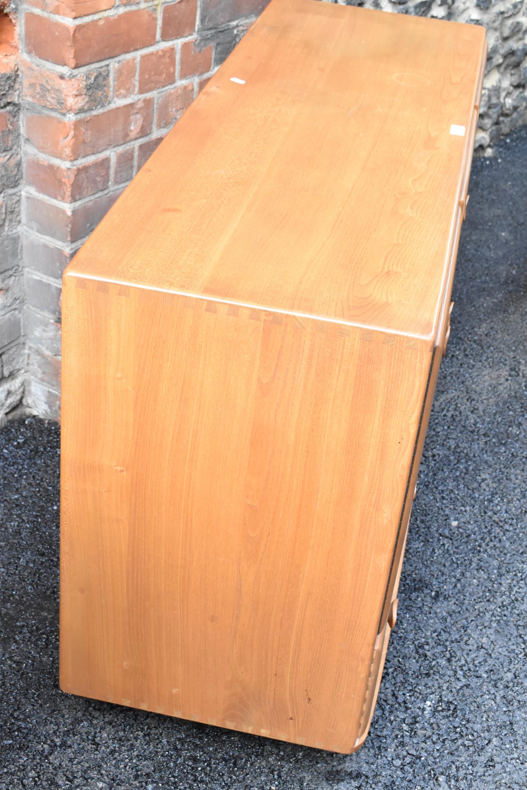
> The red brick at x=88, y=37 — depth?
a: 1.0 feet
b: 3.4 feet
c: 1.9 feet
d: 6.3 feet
d
